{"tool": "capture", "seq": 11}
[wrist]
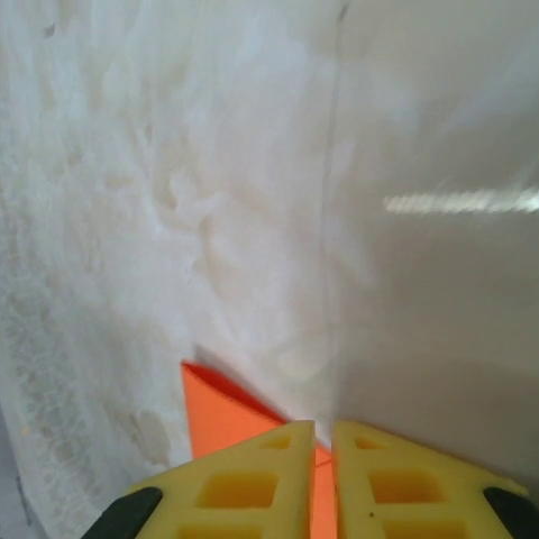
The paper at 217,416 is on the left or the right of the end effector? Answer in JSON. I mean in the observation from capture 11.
{"estimate": "left"}
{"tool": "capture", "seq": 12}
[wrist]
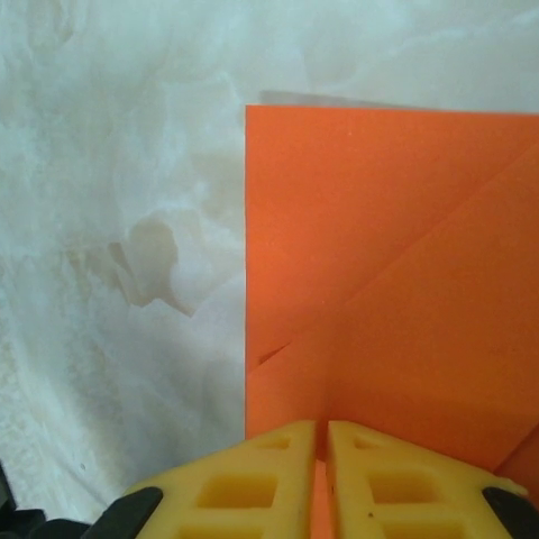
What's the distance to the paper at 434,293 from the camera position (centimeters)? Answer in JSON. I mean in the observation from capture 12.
{"estimate_cm": 7.2}
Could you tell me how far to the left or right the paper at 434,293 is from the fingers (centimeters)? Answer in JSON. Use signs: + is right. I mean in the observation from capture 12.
{"right_cm": 1.7}
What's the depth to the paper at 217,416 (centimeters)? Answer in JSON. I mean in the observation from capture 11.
{"estimate_cm": 12.7}
